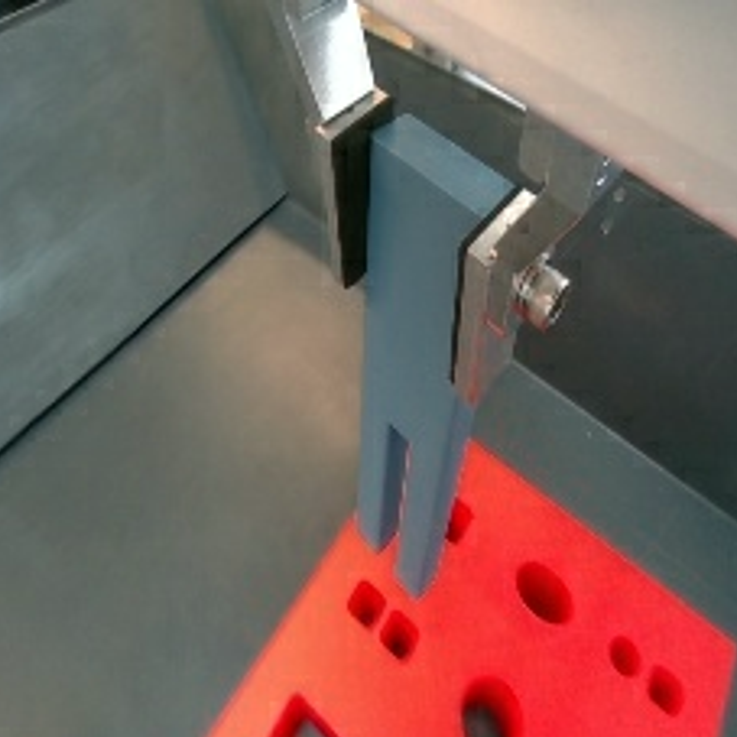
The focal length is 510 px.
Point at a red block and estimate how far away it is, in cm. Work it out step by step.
Position in the image: (602, 693)
Endpoints: (274, 637), (728, 637)
Size in pixels = 728 − 274 = 454 px
Physical size ≈ 27.5 cm
Distance from the camera = focal length × physical size / size in pixels = 510 × 27.5 / 454 = 30.9 cm
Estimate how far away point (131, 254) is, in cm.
46.4
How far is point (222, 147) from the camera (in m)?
0.515
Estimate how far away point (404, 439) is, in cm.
19.4
